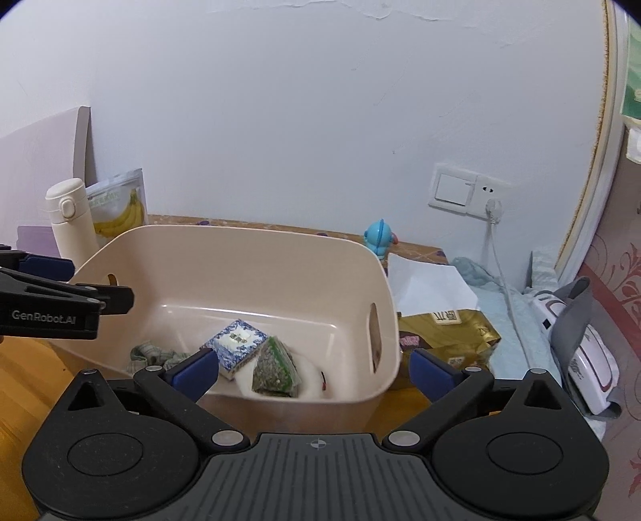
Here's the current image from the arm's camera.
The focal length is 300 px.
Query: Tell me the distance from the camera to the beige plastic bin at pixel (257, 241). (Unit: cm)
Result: 32.6 cm
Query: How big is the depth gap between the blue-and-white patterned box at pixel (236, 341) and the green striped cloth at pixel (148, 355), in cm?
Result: 5.2 cm
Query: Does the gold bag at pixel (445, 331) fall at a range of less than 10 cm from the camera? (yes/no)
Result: no
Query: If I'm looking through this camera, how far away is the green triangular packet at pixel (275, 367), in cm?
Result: 22.1 cm
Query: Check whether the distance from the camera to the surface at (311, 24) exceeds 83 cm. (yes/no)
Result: no
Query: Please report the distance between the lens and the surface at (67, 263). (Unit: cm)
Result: 17.4 cm
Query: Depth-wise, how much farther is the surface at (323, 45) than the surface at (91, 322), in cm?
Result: 27.4 cm
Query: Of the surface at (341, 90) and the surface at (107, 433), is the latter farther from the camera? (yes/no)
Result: no
